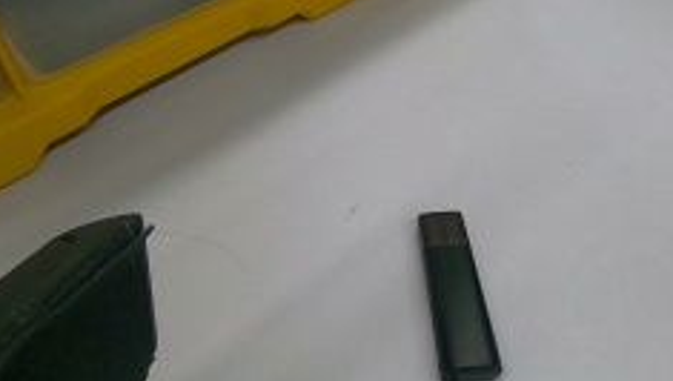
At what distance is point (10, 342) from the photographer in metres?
0.06

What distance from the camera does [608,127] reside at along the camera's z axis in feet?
0.83

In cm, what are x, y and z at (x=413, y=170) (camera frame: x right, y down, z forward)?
(3.0, -0.8, 24.0)

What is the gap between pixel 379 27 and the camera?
0.30m

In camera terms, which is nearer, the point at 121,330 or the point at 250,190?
the point at 121,330

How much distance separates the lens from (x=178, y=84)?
274 mm

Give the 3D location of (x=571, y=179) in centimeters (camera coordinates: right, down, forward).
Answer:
(9.1, -0.4, 23.5)

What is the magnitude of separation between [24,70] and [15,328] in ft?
0.63

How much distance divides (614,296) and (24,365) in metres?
0.19

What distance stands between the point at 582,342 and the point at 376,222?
80 mm

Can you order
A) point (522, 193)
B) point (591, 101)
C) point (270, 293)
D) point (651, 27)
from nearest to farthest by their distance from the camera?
point (270, 293) → point (522, 193) → point (591, 101) → point (651, 27)

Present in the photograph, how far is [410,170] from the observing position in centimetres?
24.0

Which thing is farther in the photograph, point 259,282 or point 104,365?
point 259,282

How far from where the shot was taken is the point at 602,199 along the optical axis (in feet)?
0.75

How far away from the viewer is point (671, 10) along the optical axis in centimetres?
30.7

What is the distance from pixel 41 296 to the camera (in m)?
0.07

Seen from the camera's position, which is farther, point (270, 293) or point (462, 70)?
point (462, 70)

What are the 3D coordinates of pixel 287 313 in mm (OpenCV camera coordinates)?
(-15, 40, 201)

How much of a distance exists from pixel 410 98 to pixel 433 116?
0.045 feet

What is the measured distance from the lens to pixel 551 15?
30.5 cm

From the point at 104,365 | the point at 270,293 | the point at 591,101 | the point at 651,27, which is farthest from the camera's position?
the point at 651,27

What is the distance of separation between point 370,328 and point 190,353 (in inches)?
2.21

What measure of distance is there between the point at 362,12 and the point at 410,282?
15.6 cm
